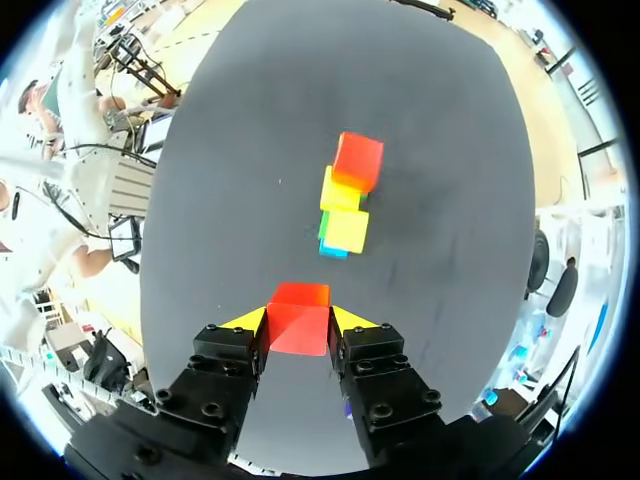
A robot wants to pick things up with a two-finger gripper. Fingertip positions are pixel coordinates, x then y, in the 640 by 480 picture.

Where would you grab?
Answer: [[321, 162], [385, 181]]

